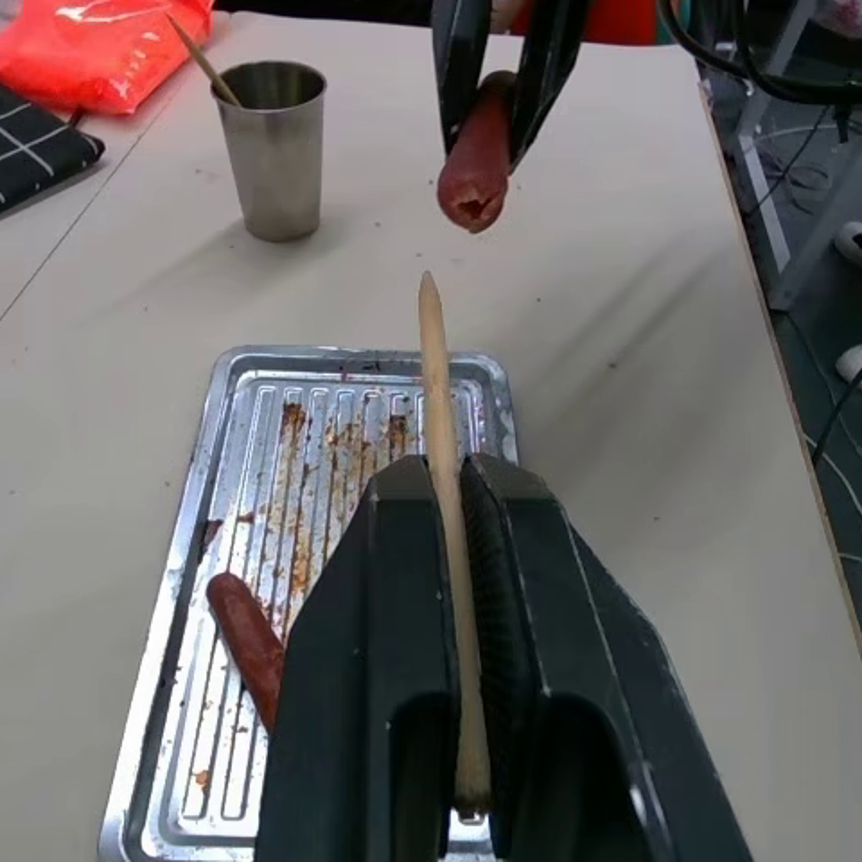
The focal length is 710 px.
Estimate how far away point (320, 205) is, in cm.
42.0
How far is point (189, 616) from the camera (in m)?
0.256
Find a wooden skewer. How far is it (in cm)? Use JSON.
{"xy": [439, 422], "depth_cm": 10.3}
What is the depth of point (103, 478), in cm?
30.2
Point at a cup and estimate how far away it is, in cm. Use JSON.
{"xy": [272, 148], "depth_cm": 37.0}
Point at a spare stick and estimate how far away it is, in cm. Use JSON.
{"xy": [200, 58], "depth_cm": 37.4}
